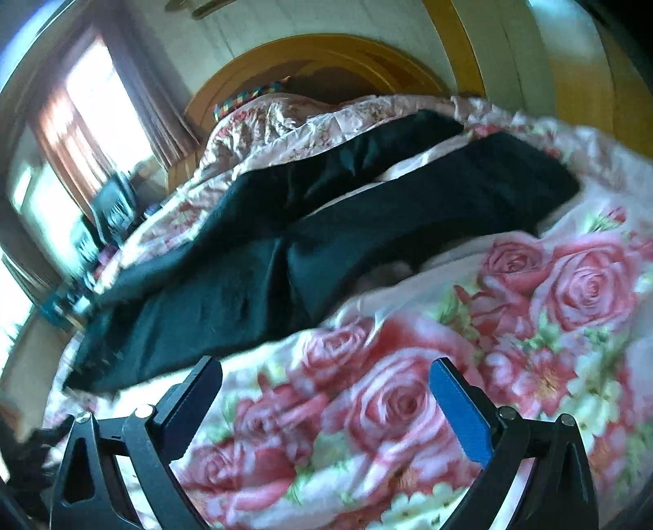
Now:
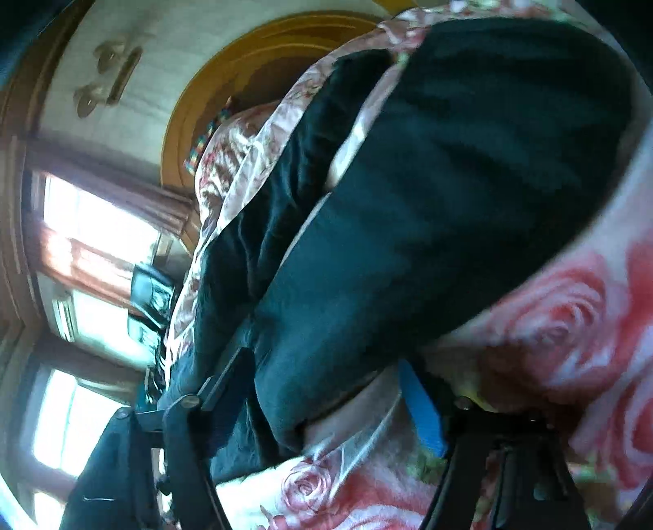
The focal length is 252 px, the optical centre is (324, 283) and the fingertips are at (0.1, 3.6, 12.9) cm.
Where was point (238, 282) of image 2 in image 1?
[269, 207]
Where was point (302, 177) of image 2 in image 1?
[368, 162]
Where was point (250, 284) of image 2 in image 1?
[286, 210]
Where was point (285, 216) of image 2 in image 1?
[341, 178]
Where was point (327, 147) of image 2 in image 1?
[397, 155]
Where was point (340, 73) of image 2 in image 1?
[428, 118]
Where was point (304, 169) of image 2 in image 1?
[372, 158]
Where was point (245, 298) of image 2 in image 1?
[273, 218]
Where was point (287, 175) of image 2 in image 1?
[352, 156]
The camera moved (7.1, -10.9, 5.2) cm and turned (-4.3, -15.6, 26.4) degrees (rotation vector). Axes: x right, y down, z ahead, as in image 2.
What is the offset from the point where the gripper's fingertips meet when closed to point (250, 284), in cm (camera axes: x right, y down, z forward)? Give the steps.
In image 1: (286, 210)
Lens distortion: small
Corrected for the turn = (286, 210) rotated by (4.3, 15.6, -26.4) degrees = (320, 201)
Shift in y = 201 − 284 = -83 px
Pixels from centre = 201 − 283 = -82 px
Depth = (focal length × move down − pixels from centre × move ahead) ÷ shift = (252 × (-10.9) − (-82) × 5.2) ÷ (-83) = (-2746.8 − (-426.4)) ÷ (-83) = -2320.4 ÷ (-83) = 28.0 cm
Right of the camera ≈ -8.4 cm
Down from the camera ≈ 0.1 cm
Offset = (right, down, depth) − fingertips = (-8.4, 0.1, 28.0) − (0.1, 3.6, 12.9) = (-8.5, -3.5, 15.1) cm
Would closing now pinch that exact spot? no
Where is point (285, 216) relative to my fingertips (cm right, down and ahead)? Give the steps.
In image 1: (341, 178)
Lens distortion: too large to triangulate
Depth by eye ≈ 24.4 cm
Right of the camera ≈ -3.9 cm
Down from the camera ≈ -6.8 cm
Offset = (right, down, depth) − fingertips = (-3.9, -6.8, 24.4) − (0.1, 3.6, 12.9) = (-4.0, -10.4, 11.5) cm
Would closing now pinch that exact spot? no
